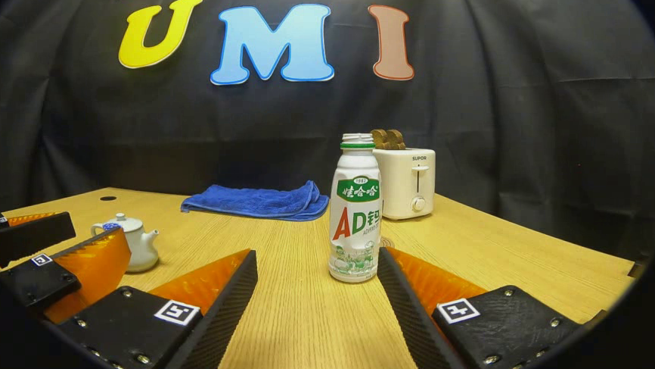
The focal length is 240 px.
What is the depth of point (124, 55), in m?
0.589
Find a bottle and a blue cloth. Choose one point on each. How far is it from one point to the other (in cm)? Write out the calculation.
Bottle: at (357, 202), depth ~ 23.7 cm
Blue cloth: at (300, 204), depth ~ 52.1 cm
Difference in the image plane ~ 11.0 cm
Depth difference = 52.1 - 23.7 = 28.4 cm
Distance = sqrt(difference in the image plane**2 + depth difference**2) = sqrt(11.0**2 + 28.4**2) = 30.5 cm
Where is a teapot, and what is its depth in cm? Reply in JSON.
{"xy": [138, 239], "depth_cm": 22.3}
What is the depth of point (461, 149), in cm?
68.9
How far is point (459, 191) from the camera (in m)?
0.699
